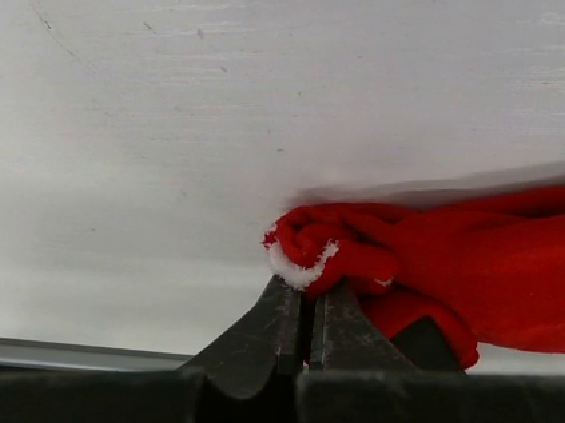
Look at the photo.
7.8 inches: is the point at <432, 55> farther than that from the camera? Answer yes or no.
no
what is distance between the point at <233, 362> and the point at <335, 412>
about 2.0 inches
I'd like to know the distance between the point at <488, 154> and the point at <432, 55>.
about 1.2 inches
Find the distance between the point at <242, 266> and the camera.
about 7.2 inches
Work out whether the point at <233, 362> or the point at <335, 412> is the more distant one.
the point at <233, 362>
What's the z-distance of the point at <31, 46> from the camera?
about 4.7 inches
